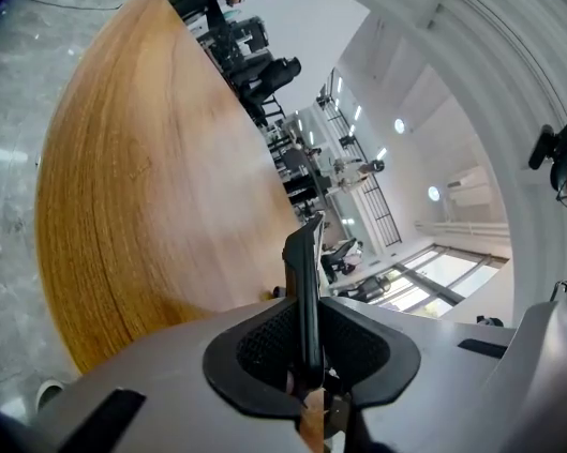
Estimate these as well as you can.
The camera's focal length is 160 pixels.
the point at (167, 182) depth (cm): 13.9
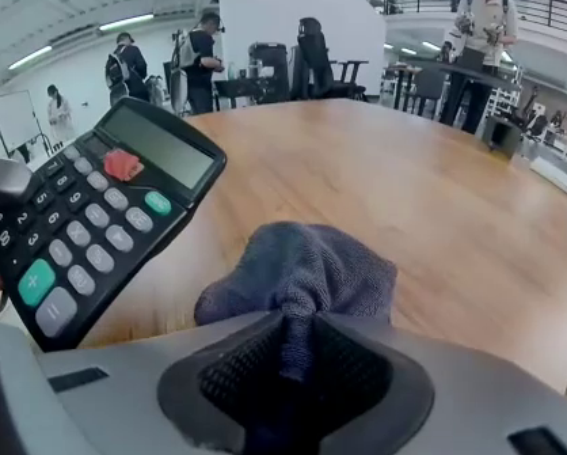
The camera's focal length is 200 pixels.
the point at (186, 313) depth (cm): 13.2
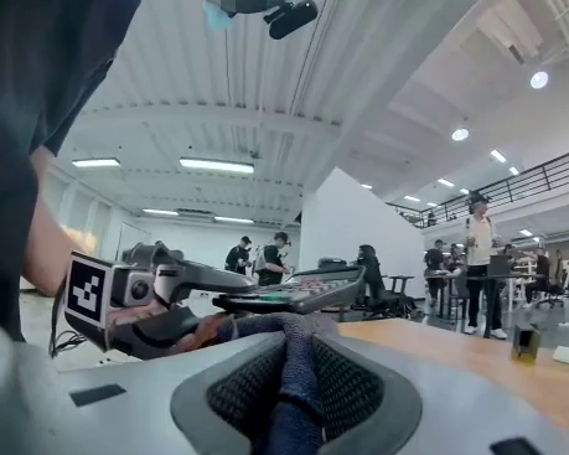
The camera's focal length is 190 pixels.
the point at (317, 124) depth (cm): 223.2
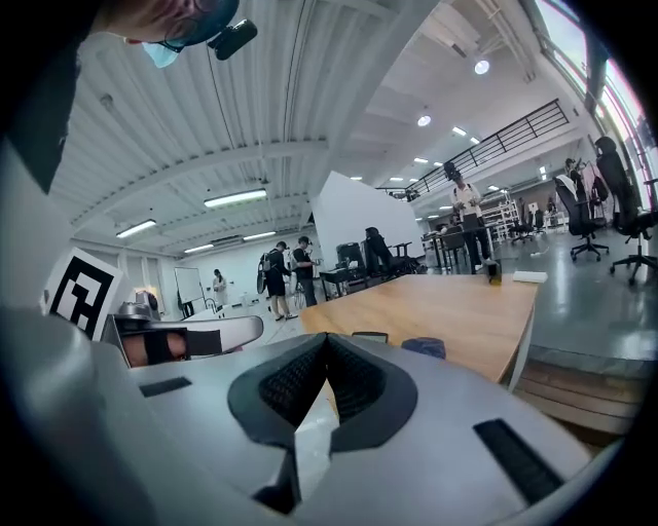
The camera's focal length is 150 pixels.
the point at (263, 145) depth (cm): 185.8
